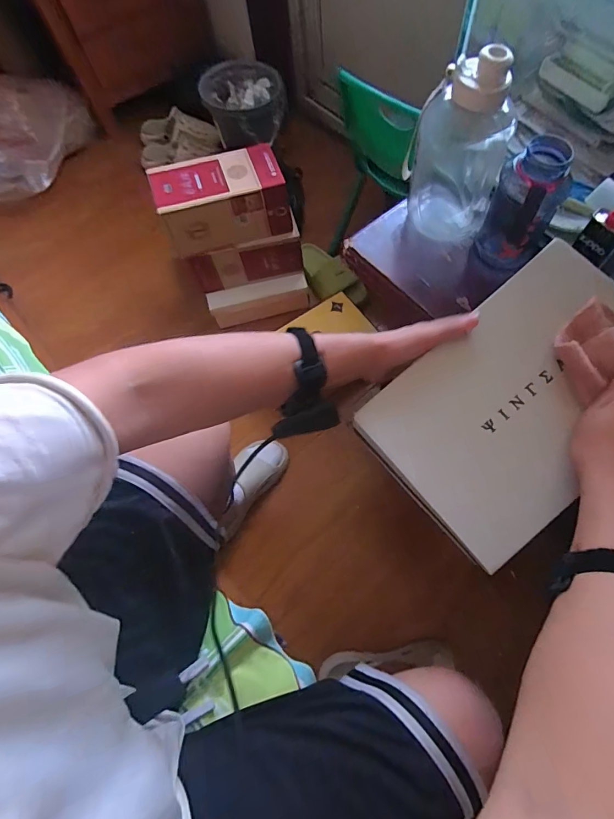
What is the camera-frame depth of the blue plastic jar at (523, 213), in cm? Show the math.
Opposite edges: (558, 136), (491, 268)
Physical span across the line of sight ≈ 20.8 cm
Span in the image = √((558 − 491)² + (268 − 136)²) = 148 px
Focal length ≈ 400 px
Depth = focal length × physical span ÷ span in the image = 400 × 20.8 ÷ 148 = 56.2 cm
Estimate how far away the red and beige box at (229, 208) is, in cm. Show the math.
Opposite edges: (155, 212), (284, 182)
Physical span across the line of sight ≈ 31.2 cm
Span in the image = √((284 − 155)² + (212 − 182)²) = 132 px
Depth = focal length × physical span ÷ span in the image = 400 × 31.2 ÷ 132 = 94.5 cm
